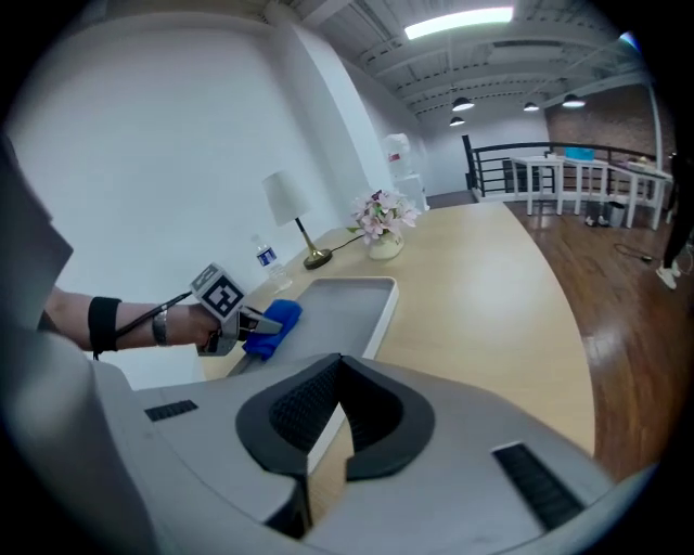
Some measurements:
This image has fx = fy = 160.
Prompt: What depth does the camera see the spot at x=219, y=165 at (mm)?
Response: The camera is 575 mm from the spot at x=219, y=165.

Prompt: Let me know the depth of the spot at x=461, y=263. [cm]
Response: Looks like 33.4 cm.

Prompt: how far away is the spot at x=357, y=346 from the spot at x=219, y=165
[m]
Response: 0.938 m or so.

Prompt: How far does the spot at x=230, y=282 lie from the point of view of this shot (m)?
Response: Depth: 0.242 m.

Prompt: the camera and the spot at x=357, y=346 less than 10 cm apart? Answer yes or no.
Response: No

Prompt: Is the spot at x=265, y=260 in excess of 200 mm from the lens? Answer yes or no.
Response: Yes

